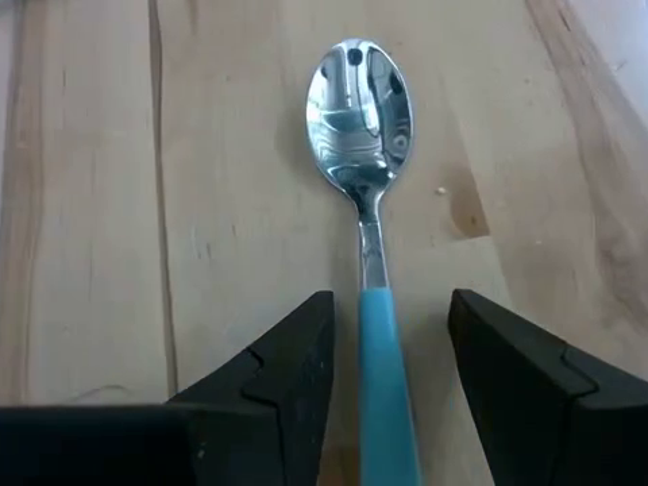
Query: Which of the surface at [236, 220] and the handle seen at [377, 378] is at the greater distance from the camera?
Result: The surface at [236, 220]
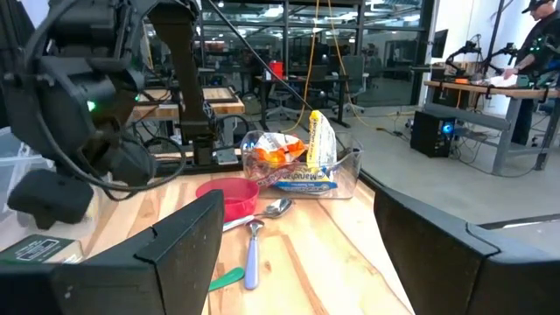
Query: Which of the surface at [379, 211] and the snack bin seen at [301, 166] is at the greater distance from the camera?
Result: The snack bin seen at [301, 166]
